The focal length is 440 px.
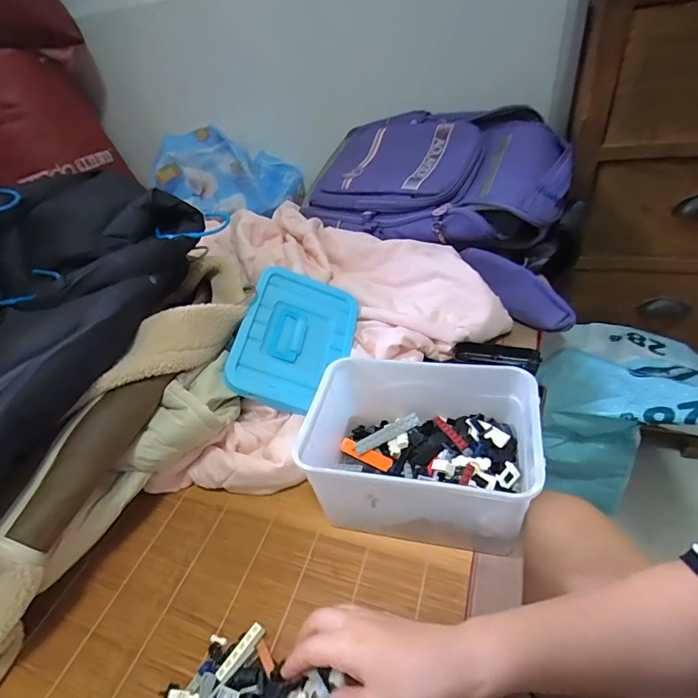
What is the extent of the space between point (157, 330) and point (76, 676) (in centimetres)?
32.7

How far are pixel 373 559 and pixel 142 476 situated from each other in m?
0.26

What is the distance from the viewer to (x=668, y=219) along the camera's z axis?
2.064 feet

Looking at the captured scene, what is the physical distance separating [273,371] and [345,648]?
312 millimetres

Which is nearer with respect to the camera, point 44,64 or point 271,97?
point 44,64

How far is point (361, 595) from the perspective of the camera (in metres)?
0.40

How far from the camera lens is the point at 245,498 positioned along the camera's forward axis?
499 mm

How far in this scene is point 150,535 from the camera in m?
0.47

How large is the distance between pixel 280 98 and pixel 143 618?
3.686 ft

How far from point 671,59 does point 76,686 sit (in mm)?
860

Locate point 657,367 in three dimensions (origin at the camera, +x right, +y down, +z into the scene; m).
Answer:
(0.433, 0.026, 0.607)

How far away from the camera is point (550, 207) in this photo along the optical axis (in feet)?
2.10

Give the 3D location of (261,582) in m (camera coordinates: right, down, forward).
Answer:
(-0.085, 0.227, 0.422)

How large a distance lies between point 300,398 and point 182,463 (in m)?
0.16

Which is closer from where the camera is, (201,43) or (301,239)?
(301,239)

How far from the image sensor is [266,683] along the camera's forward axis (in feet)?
1.14

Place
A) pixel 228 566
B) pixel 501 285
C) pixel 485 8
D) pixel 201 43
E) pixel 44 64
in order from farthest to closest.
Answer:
pixel 201 43, pixel 44 64, pixel 501 285, pixel 485 8, pixel 228 566

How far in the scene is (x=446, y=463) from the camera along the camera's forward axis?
42.4 cm

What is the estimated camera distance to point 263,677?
35.4 cm

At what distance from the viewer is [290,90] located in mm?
1067

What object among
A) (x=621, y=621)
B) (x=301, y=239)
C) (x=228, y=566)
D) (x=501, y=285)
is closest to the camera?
(x=621, y=621)

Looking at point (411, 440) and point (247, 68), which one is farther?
point (247, 68)

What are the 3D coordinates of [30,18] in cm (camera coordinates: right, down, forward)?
(-62.5, -64.8, 86.6)
